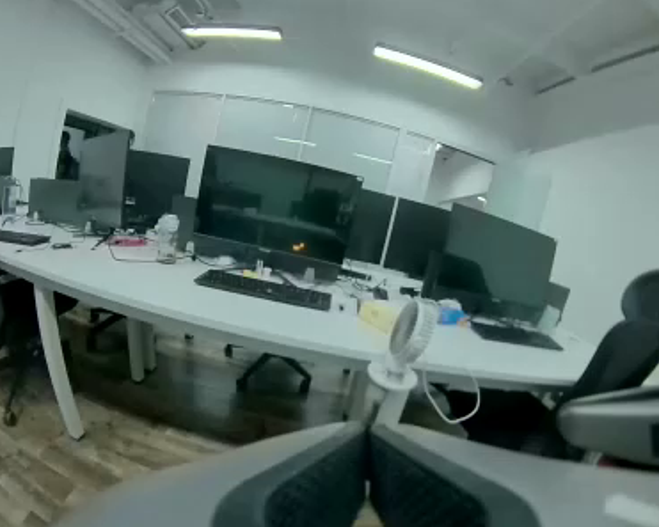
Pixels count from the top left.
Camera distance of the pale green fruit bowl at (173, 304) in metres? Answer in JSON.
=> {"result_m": null}
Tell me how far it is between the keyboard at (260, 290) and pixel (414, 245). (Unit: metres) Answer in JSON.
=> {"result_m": 0.82}
